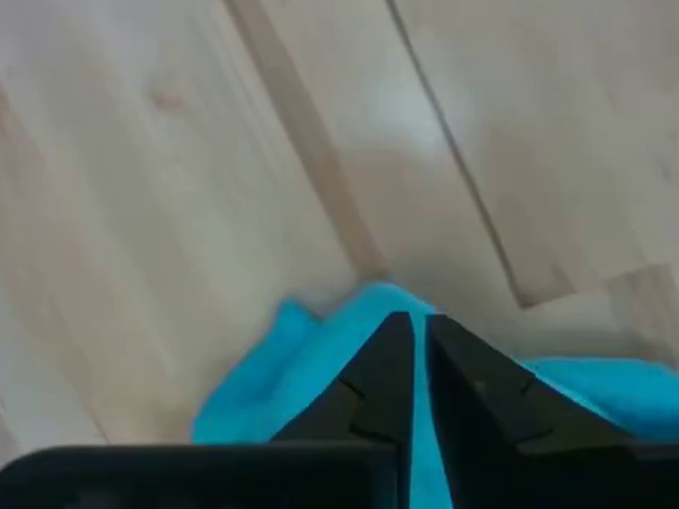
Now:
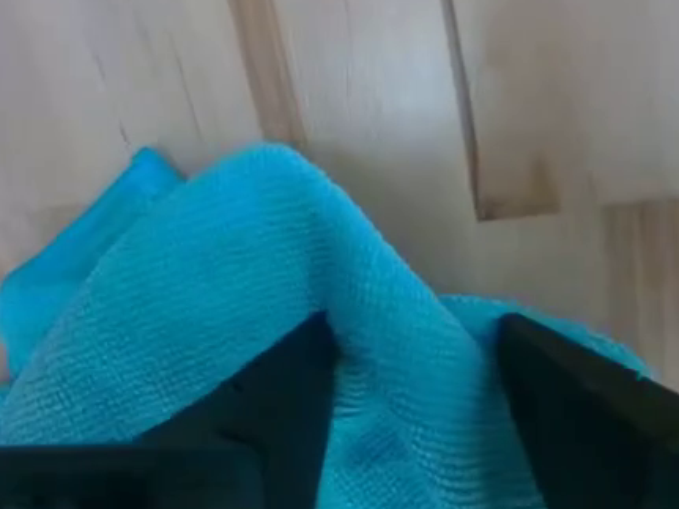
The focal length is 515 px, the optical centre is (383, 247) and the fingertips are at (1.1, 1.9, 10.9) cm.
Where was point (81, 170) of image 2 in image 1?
[233, 330]
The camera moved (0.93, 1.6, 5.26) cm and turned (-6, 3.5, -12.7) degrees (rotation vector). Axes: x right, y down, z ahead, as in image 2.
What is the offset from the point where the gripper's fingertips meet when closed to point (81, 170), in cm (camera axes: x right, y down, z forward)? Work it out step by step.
In image 1: (233, 330)
Lens distortion: small
With the camera's turn undone = (233, 330) rotated by (6, -3.5, 12.7) degrees = (191, 238)
Parallax in x = 191 - 81 = 110 px
Pixels from centre = 191 - 383 = -192 px
Depth = (focal length * move right - pixels from centre * move ahead) / parallax = (515 * 0.93 - (-192) * 5.26) / 110 = (478.95 - (-1009.92)) / 110 = 1488.87 / 110 = 13.5 cm
Right of the camera = (x - centre x) * depth / focal length = (81 - 383) * 13.5 / 515 = -7.9 cm
Down from the camera = (y - centre y) * depth / focal length = (170 - 247) * 13.5 / 515 = -2.0 cm
From the fingertips = (right, down, depth) - fingertips = (-7.9, -2.0, 13.5) - (1.1, 1.9, 10.9) = (-9.0, -3.9, 2.6) cm
Between the fingers? no
